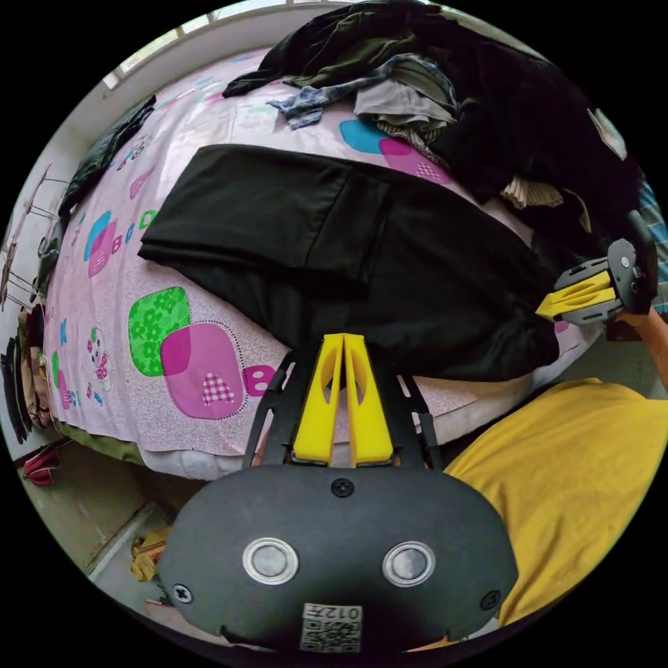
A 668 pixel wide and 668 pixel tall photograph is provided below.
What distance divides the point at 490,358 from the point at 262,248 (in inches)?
15.52

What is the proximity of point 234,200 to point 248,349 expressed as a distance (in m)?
0.251

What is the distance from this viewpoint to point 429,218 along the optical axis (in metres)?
0.270

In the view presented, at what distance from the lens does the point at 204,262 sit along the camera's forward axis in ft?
0.827

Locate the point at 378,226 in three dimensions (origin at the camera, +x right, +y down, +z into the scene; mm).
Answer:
(65, -172, 269)

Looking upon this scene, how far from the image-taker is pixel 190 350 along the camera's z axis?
26.4 centimetres

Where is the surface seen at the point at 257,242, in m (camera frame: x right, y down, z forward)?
(-0.112, -0.137, 0.249)

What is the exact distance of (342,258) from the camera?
0.257m

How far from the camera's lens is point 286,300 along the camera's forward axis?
10.08 inches

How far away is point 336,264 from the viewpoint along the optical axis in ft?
0.836

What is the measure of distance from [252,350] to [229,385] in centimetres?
6.5

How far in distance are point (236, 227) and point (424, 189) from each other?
319 millimetres

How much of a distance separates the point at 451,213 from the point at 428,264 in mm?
116

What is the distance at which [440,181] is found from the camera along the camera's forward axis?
0.305 m

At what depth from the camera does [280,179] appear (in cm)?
25.8

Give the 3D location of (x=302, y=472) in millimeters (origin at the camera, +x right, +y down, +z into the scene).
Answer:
(-10, 39, 49)

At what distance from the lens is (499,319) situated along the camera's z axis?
26.8 cm

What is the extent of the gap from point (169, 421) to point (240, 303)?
10.41 inches
